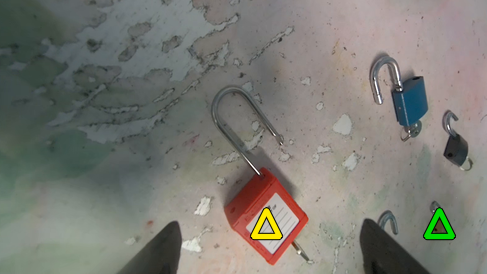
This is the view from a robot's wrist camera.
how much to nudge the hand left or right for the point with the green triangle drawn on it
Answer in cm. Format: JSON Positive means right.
{"right_cm": 22.5}
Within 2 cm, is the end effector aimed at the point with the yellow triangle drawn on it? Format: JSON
{"result": false}
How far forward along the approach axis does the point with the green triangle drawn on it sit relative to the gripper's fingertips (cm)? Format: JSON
{"result_cm": 11.5}
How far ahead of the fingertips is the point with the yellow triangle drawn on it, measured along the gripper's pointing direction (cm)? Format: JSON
{"result_cm": 2.8}
